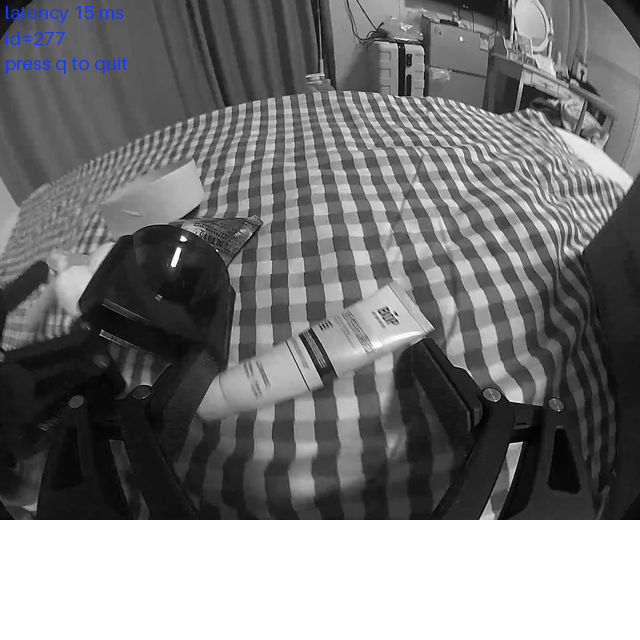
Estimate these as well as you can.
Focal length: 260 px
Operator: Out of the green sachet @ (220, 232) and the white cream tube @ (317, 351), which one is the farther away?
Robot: the green sachet
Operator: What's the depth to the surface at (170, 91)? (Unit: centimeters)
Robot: around 111.9 cm
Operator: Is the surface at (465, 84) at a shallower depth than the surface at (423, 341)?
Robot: no
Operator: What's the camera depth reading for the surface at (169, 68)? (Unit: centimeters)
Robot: around 104.3 cm
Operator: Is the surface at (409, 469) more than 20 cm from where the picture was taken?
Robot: no
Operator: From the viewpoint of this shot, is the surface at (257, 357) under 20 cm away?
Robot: yes
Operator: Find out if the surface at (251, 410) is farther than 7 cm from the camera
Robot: yes
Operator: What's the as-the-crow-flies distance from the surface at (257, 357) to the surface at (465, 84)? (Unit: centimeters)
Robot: around 172.4 cm
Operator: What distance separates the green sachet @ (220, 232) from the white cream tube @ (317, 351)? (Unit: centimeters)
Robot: around 8.5 cm
